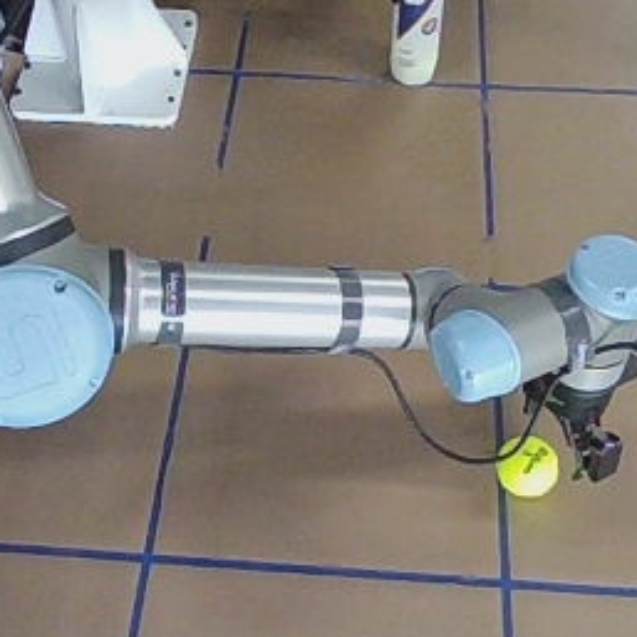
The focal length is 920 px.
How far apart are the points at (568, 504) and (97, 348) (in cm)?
64.9
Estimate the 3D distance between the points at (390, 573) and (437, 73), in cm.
81.5
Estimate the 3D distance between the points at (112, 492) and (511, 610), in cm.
47.0
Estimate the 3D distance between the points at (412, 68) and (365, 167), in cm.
19.7
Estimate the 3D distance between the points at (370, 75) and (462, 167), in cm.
24.4
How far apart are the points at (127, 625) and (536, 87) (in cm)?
100.9
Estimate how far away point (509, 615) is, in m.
0.99
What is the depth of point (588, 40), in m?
1.53
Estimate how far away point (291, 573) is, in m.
1.01
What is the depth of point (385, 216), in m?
1.31
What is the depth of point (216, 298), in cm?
80.2
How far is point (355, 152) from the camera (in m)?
1.38
